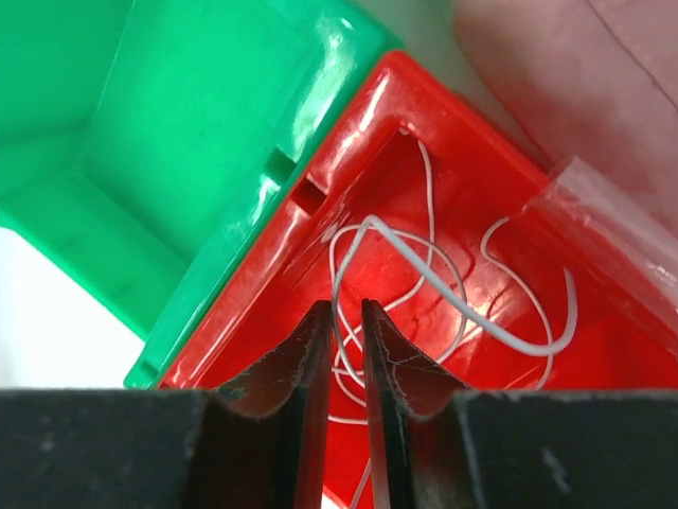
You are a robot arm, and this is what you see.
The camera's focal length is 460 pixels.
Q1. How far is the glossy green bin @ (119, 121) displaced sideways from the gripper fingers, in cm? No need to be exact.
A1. left by 10

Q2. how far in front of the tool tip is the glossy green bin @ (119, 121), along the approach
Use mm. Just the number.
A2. 95

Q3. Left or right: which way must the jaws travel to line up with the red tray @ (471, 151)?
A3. right

